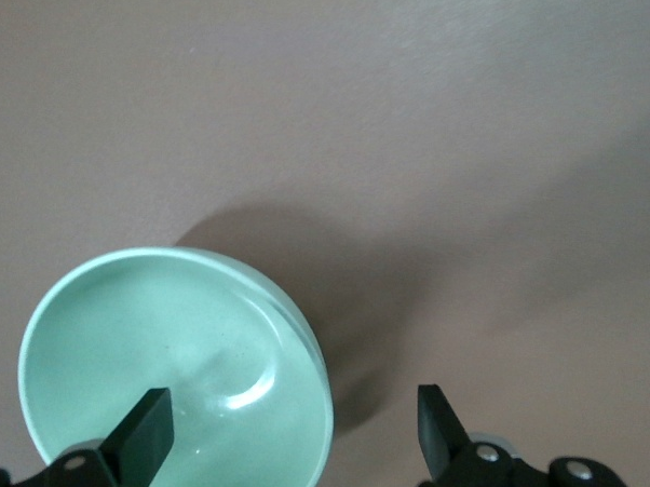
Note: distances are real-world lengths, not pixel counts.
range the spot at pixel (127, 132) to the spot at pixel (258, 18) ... 8 cm
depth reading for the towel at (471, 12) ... towel not visible
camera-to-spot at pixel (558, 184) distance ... 19 cm
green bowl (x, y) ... (171, 346)
